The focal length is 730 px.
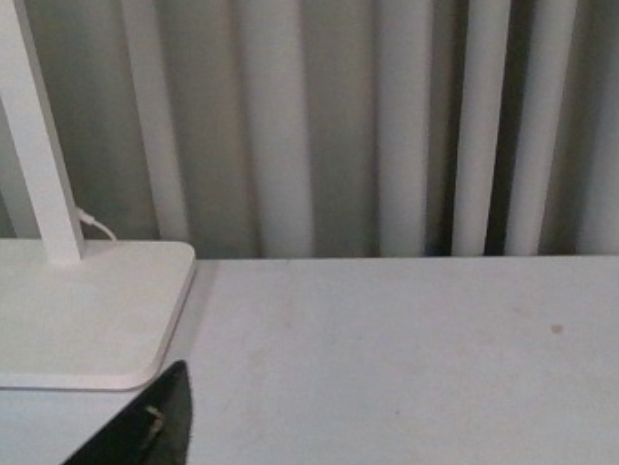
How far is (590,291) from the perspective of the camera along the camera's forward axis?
1.781ft

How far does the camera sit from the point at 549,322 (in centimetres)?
51.5

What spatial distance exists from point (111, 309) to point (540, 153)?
344 millimetres

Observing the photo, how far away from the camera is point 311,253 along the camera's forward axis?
0.65 metres

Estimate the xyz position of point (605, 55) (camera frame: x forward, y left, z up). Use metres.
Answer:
(0.535, -0.225, 0.135)

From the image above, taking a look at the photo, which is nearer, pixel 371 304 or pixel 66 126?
pixel 371 304

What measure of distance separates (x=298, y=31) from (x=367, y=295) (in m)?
0.21

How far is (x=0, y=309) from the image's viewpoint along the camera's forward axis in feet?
1.73

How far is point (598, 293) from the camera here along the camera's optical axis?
540mm

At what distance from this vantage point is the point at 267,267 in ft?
1.94

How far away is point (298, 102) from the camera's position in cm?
57.0

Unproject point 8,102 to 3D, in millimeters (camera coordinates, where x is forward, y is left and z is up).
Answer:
(500, 206, 89)

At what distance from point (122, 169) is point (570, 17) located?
0.39 meters

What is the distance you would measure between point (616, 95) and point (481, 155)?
0.361ft

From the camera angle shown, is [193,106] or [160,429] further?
[193,106]

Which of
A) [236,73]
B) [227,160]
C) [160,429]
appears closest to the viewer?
[160,429]

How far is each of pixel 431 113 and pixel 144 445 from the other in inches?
20.74

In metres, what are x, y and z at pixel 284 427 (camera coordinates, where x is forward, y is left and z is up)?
(0.442, 0.015, -0.118)

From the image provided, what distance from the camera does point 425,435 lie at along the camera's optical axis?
432 millimetres

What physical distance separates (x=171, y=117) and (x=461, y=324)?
0.925 ft

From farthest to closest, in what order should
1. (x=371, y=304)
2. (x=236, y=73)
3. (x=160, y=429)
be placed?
1. (x=236, y=73)
2. (x=371, y=304)
3. (x=160, y=429)

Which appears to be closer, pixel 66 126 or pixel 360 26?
pixel 360 26

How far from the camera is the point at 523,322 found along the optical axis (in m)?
0.52
